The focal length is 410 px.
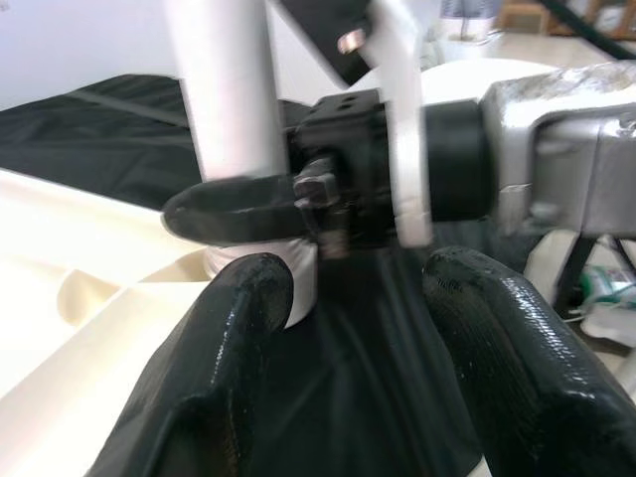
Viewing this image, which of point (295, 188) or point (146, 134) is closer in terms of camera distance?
point (295, 188)

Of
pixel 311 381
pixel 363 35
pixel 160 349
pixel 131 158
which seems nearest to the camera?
pixel 160 349

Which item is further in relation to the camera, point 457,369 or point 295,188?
point 295,188

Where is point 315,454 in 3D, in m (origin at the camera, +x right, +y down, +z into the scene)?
(-0.004, 0.082, 0.153)

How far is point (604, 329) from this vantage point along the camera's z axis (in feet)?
3.01

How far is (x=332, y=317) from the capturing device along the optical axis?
0.683ft

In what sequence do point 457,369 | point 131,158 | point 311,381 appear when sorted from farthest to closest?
point 131,158, point 311,381, point 457,369

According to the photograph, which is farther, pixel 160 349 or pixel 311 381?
pixel 311 381

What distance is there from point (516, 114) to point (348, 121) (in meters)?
0.05

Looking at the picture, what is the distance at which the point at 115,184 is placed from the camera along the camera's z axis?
1.076 feet

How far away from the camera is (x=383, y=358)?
0.611 ft

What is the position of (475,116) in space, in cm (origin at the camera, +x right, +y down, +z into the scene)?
(5.1, -4.0, 14.1)

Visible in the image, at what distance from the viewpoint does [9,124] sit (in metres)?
0.45

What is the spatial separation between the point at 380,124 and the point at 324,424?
11.7 centimetres

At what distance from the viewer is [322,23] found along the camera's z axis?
0.13 meters

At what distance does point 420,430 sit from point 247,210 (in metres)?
0.11

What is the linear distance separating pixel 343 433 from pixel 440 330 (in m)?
0.09

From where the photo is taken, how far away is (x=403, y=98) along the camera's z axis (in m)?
0.13

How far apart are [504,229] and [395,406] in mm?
83

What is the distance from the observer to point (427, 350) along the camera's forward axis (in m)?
0.19

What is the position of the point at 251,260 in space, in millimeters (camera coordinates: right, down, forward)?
(-17, 6, 91)

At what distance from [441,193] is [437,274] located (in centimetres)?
6.0

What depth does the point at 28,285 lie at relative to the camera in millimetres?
219
